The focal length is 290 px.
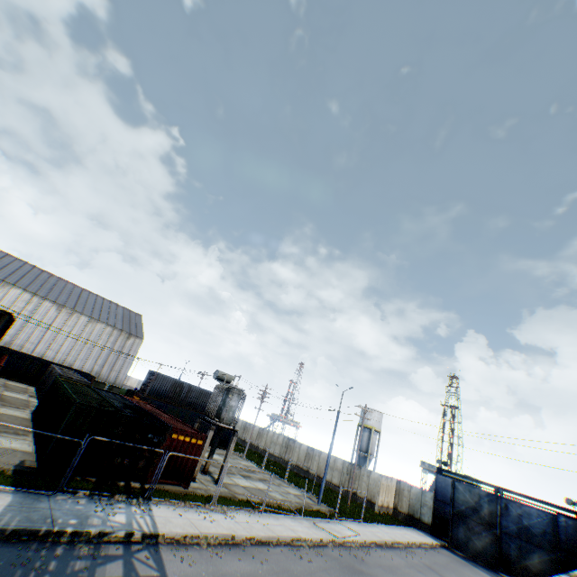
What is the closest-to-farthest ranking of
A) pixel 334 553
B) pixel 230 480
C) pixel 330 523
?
pixel 334 553 → pixel 330 523 → pixel 230 480

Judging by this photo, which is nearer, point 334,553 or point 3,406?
point 334,553

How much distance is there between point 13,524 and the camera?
29.0 ft

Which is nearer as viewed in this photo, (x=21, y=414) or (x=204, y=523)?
(x=204, y=523)

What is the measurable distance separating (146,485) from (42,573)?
8.76m

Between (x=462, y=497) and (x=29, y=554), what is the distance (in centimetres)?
3451

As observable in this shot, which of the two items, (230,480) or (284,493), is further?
(284,493)

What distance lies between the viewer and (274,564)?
12.3 metres

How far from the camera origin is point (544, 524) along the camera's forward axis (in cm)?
2414

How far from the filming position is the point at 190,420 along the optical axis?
3453cm

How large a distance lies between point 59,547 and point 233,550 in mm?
6741

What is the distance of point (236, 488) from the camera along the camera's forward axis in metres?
21.2

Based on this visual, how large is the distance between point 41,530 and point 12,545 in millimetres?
909

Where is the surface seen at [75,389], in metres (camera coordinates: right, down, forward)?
(-14.39, 6.84, 19.47)

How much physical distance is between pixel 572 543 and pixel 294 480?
923 inches

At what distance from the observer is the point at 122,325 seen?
2234 inches

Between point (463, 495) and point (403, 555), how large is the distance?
1318cm

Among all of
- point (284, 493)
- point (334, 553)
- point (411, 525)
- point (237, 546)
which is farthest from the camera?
point (411, 525)

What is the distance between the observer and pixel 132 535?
10680 mm

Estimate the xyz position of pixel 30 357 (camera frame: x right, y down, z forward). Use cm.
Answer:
(-3131, 836, 3497)

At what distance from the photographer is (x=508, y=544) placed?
2497cm

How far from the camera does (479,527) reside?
2669 cm

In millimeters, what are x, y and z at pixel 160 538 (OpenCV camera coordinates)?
(-4971, 9749, 11242)
